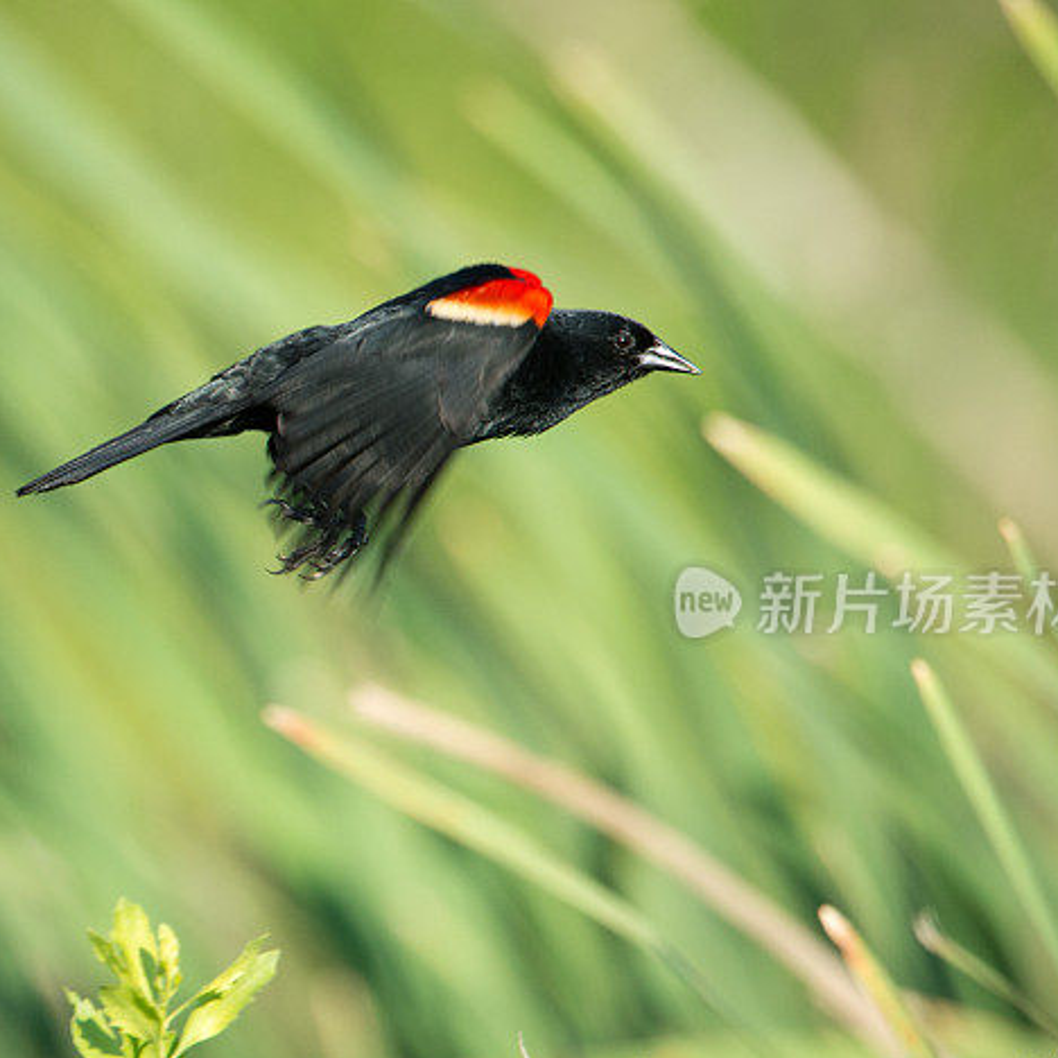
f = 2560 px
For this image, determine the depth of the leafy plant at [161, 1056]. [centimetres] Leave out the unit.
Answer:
74.2
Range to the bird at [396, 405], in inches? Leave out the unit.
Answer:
29.1
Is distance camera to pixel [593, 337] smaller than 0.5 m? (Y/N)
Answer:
N.
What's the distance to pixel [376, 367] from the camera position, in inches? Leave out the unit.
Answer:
30.0
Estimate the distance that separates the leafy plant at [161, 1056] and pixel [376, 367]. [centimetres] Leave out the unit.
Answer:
21.2
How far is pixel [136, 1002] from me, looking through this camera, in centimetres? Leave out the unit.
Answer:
73.2
